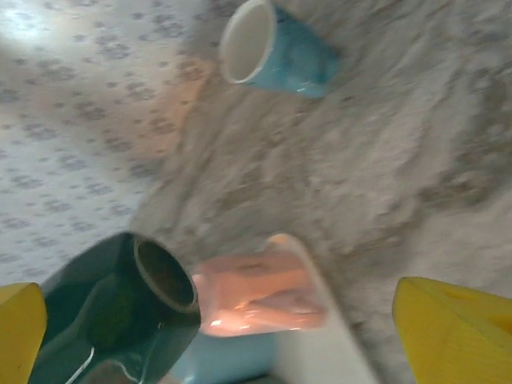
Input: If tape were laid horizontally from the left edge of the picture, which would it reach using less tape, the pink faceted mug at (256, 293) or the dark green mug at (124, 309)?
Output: the dark green mug
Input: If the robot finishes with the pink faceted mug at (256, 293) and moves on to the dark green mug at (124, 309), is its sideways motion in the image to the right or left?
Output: left
